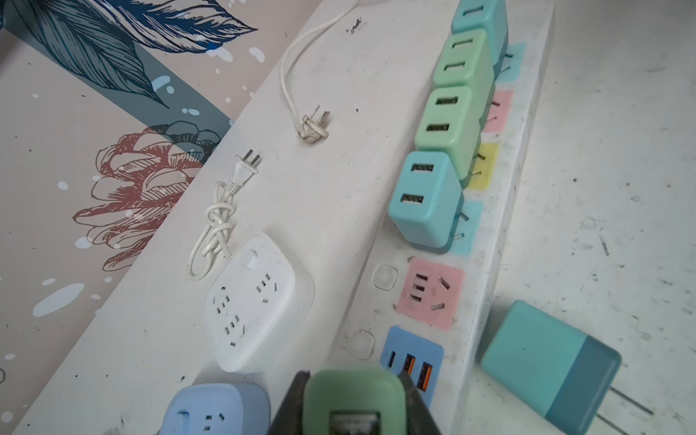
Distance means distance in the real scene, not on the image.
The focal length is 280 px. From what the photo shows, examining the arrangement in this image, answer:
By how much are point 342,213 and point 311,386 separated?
0.206 m

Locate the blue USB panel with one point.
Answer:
(410, 364)

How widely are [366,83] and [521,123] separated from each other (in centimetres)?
20.0

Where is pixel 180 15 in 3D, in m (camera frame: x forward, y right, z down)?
(0.423, -0.244, -0.276)

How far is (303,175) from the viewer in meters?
0.328

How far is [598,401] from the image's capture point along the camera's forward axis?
0.386 feet

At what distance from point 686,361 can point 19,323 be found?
0.697m

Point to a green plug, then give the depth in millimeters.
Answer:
(354, 417), 69 millimeters

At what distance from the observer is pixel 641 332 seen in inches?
5.41

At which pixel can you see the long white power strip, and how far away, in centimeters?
(514, 151), 17.9 centimeters

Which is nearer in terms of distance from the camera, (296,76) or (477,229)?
(477,229)

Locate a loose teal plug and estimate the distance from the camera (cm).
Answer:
(548, 370), 12.9 cm

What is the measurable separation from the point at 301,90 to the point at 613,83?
0.341m

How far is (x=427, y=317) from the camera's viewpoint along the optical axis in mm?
163

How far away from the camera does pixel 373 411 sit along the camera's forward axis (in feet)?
0.226

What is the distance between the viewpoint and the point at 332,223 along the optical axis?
27.3cm

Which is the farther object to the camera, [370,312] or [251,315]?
[251,315]

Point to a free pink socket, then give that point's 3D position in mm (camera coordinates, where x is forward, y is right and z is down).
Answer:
[430,293], at (168, 49, 42)

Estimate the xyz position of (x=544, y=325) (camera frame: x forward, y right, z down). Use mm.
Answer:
(137, 96, 50)

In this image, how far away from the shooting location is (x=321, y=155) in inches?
12.82

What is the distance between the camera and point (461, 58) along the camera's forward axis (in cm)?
17.2

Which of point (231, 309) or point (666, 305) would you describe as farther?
point (231, 309)
